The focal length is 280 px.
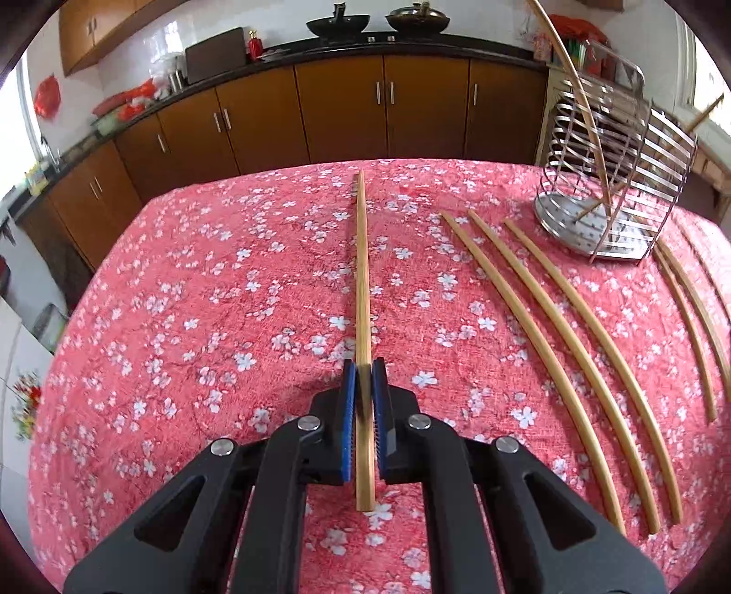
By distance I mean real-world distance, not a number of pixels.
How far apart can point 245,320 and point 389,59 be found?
1199 millimetres

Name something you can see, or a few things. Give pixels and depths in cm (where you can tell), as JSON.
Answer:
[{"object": "table", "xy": [182, 283], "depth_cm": 17.5}, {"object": "wire holder", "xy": [612, 182]}]

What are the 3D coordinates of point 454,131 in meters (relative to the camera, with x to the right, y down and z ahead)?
(0.413, -0.761, 1.089)

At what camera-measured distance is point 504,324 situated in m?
0.138

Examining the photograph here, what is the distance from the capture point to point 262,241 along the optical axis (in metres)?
0.196

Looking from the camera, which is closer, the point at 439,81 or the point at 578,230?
the point at 578,230

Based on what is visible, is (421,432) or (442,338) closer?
(421,432)

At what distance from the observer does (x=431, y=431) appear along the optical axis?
0.227ft

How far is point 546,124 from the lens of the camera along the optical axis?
0.927 metres

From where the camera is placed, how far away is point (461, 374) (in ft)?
0.404

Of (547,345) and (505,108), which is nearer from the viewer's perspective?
(547,345)

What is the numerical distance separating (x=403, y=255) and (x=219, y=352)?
0.409 ft

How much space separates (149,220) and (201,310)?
0.188 metres

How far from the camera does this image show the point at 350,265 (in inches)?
6.83

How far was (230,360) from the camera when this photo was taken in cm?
13.5

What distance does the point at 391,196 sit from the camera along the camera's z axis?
0.726 feet

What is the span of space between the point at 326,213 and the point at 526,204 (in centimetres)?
17.2

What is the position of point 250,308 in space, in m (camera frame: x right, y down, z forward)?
(-0.067, 0.007, 0.157)
